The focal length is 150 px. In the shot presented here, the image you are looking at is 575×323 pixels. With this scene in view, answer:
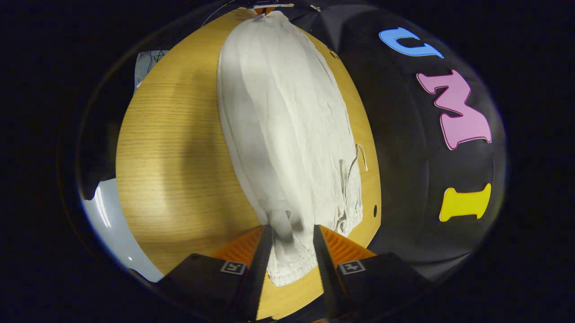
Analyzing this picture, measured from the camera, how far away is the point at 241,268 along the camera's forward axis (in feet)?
0.176

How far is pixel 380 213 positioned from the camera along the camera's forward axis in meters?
0.569

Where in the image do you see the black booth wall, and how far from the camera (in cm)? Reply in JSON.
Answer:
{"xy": [404, 134], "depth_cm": 46.5}

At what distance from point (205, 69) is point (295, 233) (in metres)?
0.256

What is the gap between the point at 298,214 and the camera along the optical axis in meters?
0.169

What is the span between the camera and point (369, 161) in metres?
0.477

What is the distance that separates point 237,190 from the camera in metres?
0.134

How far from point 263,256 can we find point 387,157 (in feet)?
2.251

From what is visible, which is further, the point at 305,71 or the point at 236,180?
the point at 305,71

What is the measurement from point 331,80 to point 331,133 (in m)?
0.226

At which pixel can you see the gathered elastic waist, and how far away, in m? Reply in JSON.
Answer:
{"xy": [292, 265], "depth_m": 0.145}

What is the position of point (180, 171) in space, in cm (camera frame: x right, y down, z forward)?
(-9.2, 0.6, 9.8)

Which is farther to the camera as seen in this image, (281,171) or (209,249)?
(281,171)

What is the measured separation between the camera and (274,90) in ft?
0.565

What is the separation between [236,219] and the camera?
0.417ft

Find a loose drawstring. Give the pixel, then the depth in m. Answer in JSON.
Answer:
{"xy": [365, 163], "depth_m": 0.426}

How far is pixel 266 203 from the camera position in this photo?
146 millimetres

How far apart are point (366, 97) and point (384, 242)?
2.755ft

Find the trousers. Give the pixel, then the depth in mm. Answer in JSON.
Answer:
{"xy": [288, 134], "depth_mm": 178}

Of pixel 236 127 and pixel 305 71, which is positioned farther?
pixel 305 71

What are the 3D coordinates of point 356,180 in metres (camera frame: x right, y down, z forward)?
(0.172, 0.043, 0.335)
